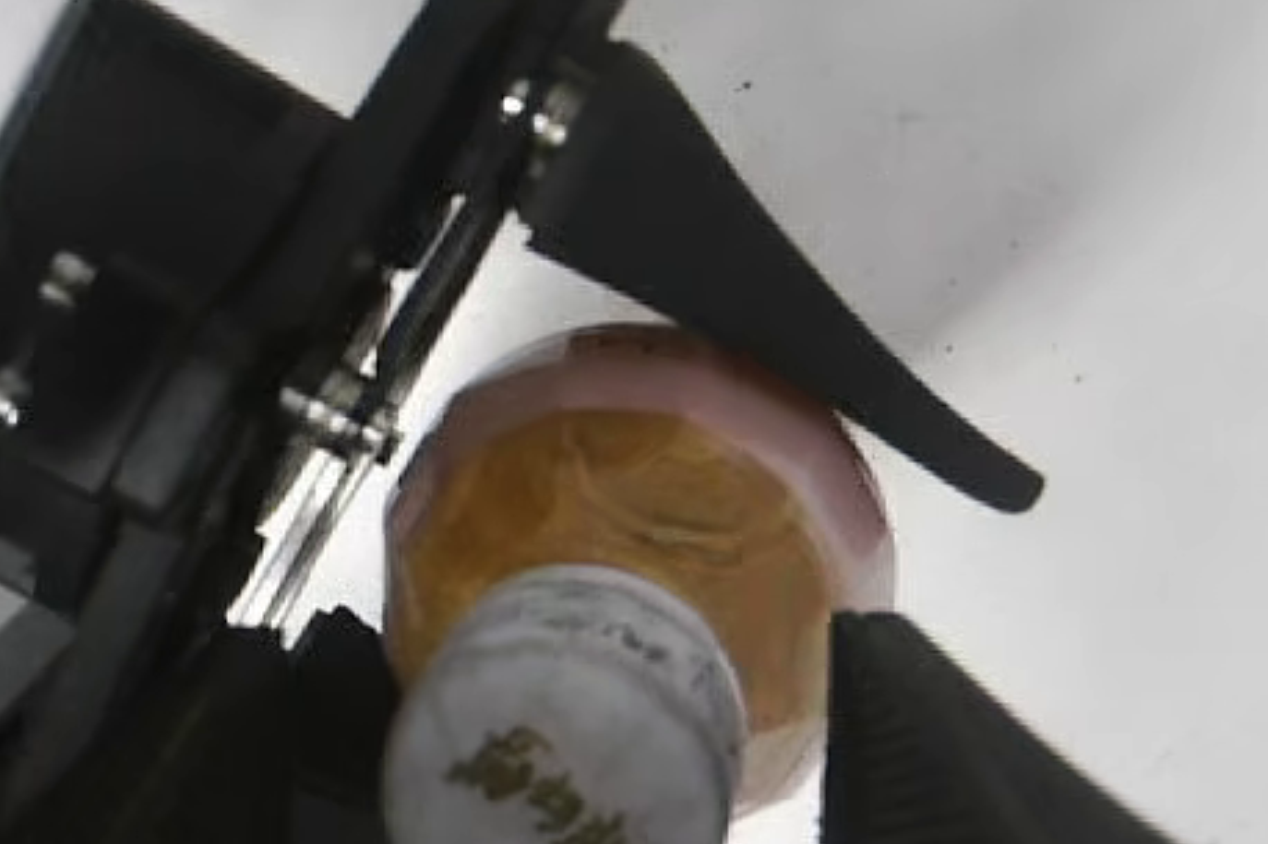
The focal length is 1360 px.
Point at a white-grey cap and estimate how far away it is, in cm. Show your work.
Pixel: (568, 737)
Edges: (394, 730), (733, 798)
Span in the image = √((733 − 394)² + (798 − 730)²) = 346 px
Physical span ≈ 2.7 cm
Distance from the camera = focal length × physical span / span in the image = 1360 × 2.7 / 346 = 10.6 cm
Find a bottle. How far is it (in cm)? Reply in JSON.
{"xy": [635, 529], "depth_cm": 14.2}
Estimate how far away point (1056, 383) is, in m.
0.309
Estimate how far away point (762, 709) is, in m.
0.143
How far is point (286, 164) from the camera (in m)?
0.136
